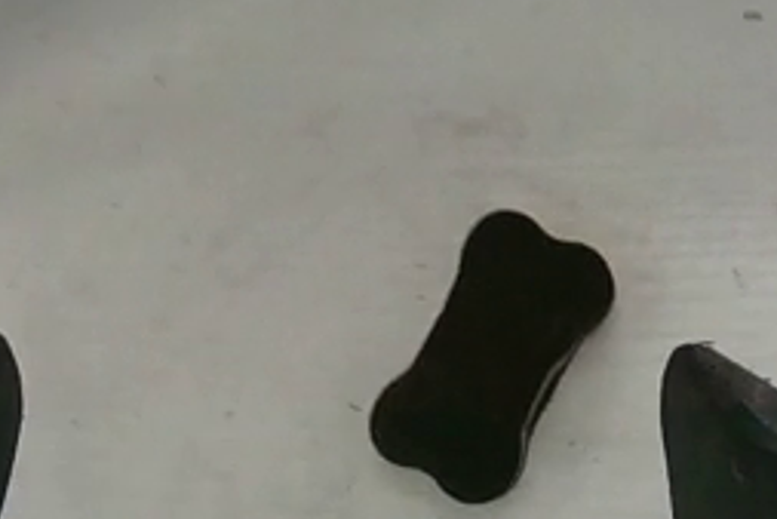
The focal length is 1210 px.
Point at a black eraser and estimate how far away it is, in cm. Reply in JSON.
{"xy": [495, 354], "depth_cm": 30.3}
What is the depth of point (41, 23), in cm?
36.1
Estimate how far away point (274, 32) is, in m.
0.347
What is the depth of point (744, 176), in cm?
31.5
